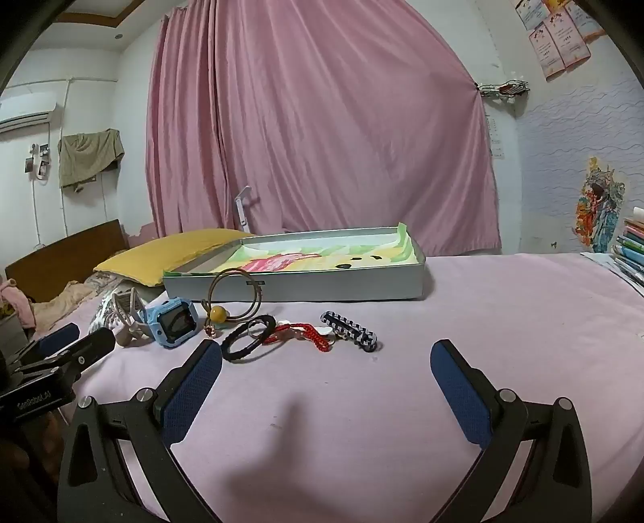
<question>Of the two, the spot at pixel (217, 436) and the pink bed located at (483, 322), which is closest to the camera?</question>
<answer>the spot at pixel (217, 436)</answer>
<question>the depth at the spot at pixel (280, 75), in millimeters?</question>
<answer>1143 millimeters</answer>
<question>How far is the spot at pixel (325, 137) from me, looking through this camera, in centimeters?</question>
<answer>124.3 centimeters</answer>
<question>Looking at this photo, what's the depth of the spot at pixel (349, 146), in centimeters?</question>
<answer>122.5 centimeters</answer>
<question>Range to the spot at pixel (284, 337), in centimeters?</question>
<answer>21.0 centimeters</answer>
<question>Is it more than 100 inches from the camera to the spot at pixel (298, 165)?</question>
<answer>no</answer>
